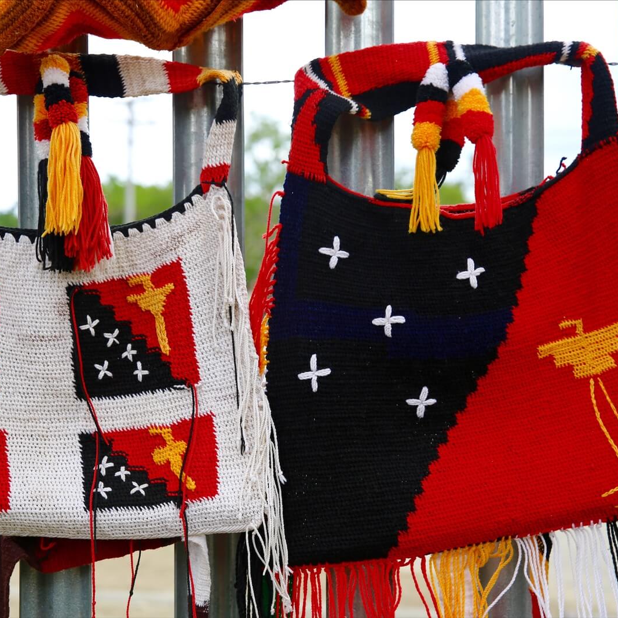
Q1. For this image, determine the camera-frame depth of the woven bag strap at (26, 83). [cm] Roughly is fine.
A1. 103 cm

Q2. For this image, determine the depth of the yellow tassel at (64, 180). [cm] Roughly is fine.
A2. 98 cm

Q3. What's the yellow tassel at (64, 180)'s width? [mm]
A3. 27 mm

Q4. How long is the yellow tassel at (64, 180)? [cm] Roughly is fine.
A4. 10 cm

